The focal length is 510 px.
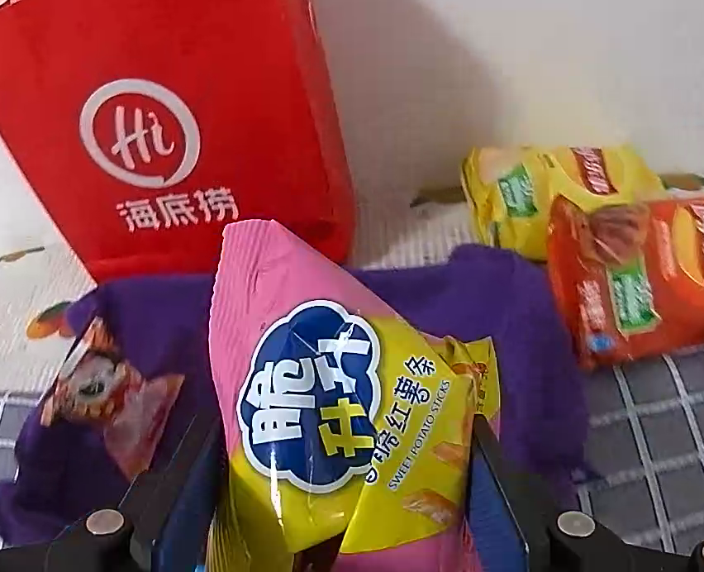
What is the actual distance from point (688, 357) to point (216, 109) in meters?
0.34

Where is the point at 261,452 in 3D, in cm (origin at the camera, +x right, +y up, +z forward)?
(-1.7, -3.2, 9.3)

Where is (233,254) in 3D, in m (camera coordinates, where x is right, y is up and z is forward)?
(-0.030, 0.008, 0.127)

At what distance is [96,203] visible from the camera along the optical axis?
0.34m

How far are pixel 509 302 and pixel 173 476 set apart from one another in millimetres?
258

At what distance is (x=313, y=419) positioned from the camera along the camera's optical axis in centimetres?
9.3

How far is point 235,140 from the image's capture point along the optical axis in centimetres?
29.6

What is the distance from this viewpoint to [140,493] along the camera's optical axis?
0.255 feet

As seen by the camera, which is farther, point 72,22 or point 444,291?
point 444,291

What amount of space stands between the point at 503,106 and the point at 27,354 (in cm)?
47.5

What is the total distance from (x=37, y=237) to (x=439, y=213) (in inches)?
17.26

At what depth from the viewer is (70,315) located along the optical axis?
0.37 meters

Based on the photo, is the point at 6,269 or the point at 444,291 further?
the point at 6,269

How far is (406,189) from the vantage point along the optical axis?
1.519 feet

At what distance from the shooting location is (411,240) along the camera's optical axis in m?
0.41

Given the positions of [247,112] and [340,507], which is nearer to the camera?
[340,507]

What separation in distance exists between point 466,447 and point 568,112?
39.8 cm

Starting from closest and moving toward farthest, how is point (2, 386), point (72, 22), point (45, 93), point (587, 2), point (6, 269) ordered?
point (72, 22) < point (45, 93) < point (587, 2) < point (2, 386) < point (6, 269)

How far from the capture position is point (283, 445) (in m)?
0.09

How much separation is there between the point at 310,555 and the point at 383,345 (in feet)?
0.15

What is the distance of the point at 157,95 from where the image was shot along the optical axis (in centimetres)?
27.0

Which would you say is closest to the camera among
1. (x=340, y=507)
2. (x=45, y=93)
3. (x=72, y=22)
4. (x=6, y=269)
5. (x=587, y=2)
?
(x=340, y=507)

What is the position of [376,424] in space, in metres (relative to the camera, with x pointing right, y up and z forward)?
(0.005, -0.026, 0.094)
